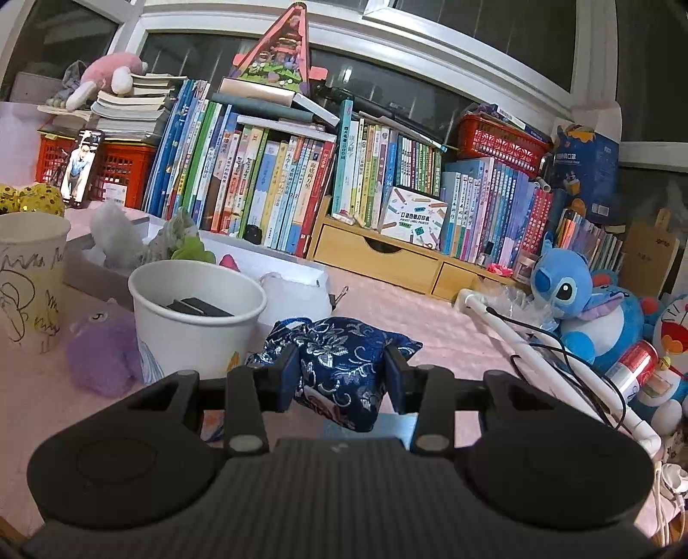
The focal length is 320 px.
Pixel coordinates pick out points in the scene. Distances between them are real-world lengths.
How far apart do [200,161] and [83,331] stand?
0.501 m

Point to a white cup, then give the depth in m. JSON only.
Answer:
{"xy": [194, 318], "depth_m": 0.114}

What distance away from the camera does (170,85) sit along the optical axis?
506 millimetres

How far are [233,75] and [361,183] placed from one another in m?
0.379

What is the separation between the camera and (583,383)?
342 millimetres

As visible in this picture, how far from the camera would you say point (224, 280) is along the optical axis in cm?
17.5

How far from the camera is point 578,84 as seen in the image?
24.15 inches

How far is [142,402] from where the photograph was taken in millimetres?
68

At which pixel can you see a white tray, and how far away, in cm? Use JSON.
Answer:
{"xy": [284, 262], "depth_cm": 46.5}

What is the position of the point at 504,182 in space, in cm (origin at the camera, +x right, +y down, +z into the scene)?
(35.0, -19.5, 60.3)

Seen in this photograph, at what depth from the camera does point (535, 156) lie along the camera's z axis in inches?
23.32

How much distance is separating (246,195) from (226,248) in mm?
197

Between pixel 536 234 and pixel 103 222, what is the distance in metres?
0.780

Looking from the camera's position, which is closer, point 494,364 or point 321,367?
point 321,367

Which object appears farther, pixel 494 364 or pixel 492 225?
pixel 492 225

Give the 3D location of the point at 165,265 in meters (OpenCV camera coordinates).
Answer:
(-0.092, -0.004, 0.151)

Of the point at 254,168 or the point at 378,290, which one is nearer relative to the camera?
the point at 378,290

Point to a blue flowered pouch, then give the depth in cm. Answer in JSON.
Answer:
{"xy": [340, 361], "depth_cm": 12.3}

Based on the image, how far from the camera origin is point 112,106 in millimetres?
470

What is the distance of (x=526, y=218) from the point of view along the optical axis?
0.621 meters
